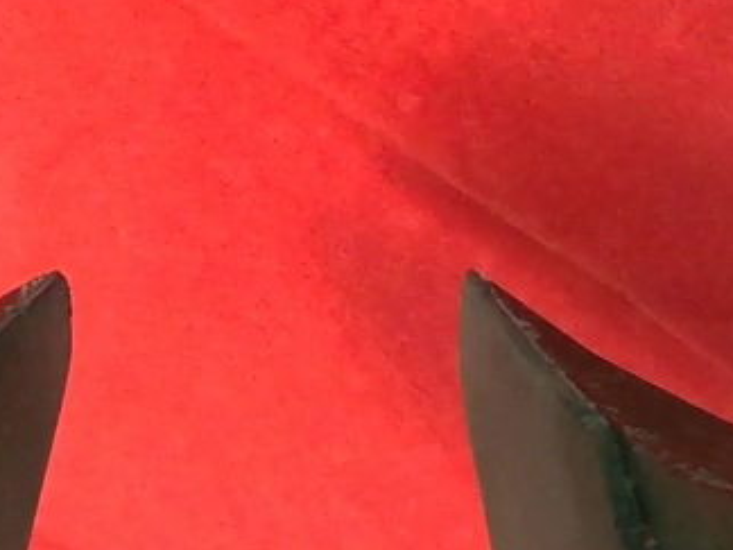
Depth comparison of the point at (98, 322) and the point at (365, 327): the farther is the point at (98, 322).
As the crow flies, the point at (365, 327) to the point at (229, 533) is 9 centimetres.
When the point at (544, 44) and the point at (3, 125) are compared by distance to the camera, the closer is the point at (544, 44).
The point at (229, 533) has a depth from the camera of 26 centimetres.
